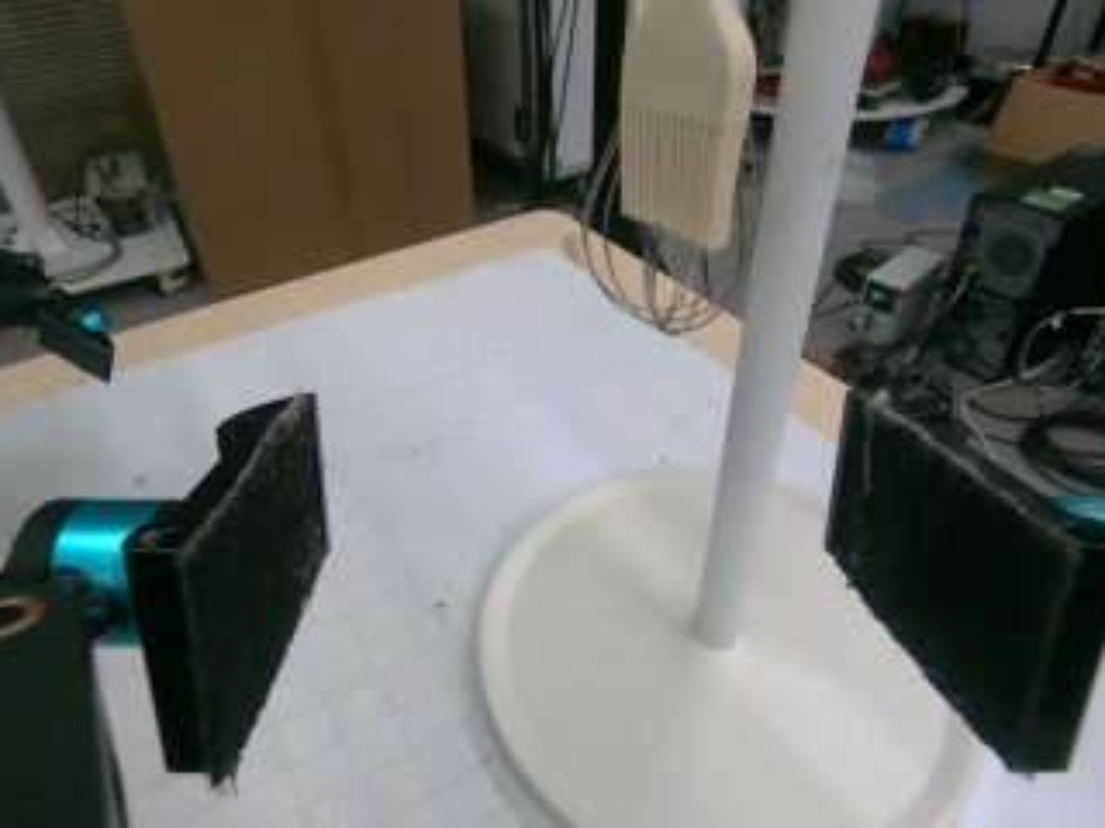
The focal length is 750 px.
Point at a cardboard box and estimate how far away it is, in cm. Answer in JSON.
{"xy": [305, 87], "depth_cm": 172.3}
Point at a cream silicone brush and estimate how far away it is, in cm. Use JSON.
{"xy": [685, 94], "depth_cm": 16.0}
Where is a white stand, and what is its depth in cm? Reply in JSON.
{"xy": [664, 726], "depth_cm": 29.3}
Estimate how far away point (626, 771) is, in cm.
28.1
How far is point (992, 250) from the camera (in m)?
1.39
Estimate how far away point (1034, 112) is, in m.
2.13
